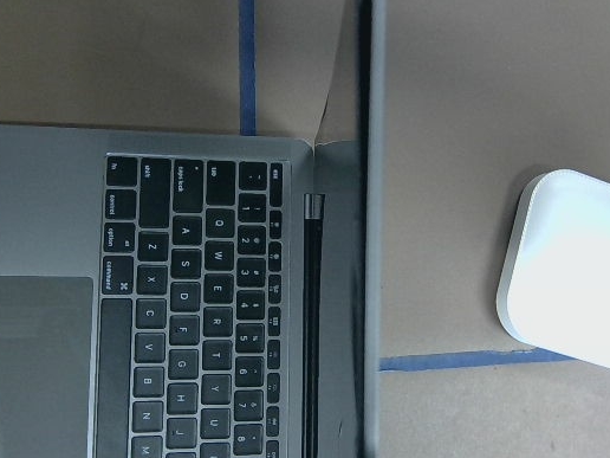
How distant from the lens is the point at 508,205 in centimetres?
37.3

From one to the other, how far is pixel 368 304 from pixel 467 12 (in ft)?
1.063

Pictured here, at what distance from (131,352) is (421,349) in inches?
7.06

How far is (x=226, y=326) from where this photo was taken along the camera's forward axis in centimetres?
32.8

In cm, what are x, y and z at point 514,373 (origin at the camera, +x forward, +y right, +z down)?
(36.5, 14.2, 9.8)

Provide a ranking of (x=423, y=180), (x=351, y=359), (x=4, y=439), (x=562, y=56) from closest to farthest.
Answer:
(x=351, y=359)
(x=4, y=439)
(x=423, y=180)
(x=562, y=56)

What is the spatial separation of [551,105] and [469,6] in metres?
0.090

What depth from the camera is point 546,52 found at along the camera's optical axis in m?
0.388

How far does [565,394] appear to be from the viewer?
14.57 inches

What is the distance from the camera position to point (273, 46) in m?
0.353

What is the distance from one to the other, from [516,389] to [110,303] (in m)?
0.266

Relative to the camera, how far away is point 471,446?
355mm

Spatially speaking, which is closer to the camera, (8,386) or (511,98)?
(8,386)

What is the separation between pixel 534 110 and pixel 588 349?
16.7 centimetres

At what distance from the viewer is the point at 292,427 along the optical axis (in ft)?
1.081

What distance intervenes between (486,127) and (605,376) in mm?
194

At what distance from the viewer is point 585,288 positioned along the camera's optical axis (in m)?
0.360

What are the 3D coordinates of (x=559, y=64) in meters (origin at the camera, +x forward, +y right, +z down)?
(0.389, 0.181, -0.117)

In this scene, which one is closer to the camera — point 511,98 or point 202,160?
point 202,160

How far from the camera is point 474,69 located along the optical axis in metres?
0.377

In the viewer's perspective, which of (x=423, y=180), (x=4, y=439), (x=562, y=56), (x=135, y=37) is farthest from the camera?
(x=562, y=56)

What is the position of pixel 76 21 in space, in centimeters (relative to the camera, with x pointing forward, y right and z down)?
(33.3, -13.5, -12.2)

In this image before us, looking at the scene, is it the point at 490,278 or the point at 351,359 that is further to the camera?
the point at 490,278
